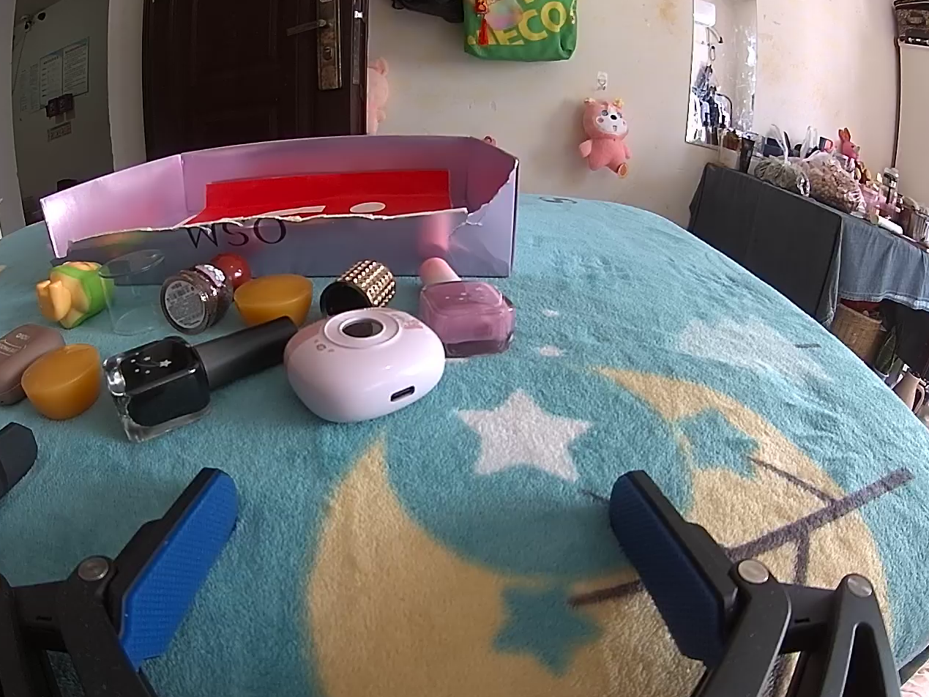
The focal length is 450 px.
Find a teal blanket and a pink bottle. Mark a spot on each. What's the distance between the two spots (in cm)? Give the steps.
Teal blanket: at (424, 604), depth: about 8.5 cm
Pink bottle: at (473, 317), depth: about 17.0 cm
Difference in the image plane: about 6.9 cm
Depth difference = 17.0 - 8.5 = 8.5 cm
Distance = sqrt(difference in the image plane^2 + depth difference^2) = sqrt(6.9^2 + 8.5^2) = 10.9 cm
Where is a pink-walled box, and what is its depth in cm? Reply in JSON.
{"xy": [148, 204], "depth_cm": 34.6}
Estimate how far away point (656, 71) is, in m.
1.09
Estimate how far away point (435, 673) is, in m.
0.07
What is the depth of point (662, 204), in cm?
130.0
